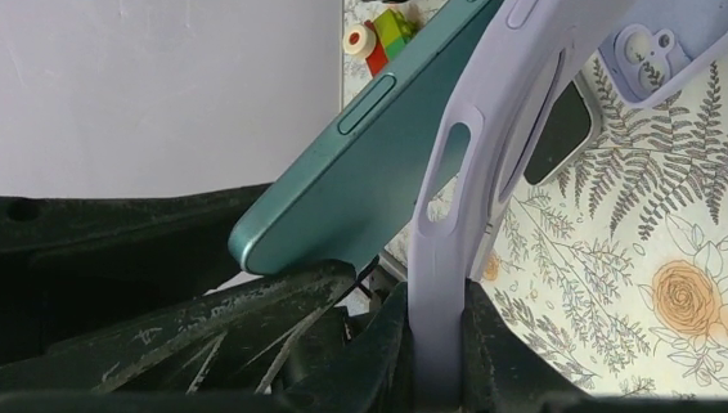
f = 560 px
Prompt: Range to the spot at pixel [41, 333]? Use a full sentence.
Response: The spot at pixel [41, 333] sits 174 millimeters from the camera.

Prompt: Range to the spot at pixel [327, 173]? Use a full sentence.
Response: The spot at pixel [327, 173] sits 150 millimeters from the camera.

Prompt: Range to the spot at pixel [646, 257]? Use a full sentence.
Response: The spot at pixel [646, 257] sits 286 millimeters from the camera.

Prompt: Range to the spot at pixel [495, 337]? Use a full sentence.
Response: The spot at pixel [495, 337] sits 98 millimeters from the camera.

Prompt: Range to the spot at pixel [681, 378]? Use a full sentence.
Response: The spot at pixel [681, 378] sits 272 millimeters from the camera.

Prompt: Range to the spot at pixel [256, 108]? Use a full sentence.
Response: The spot at pixel [256, 108] sits 734 millimeters from the camera.

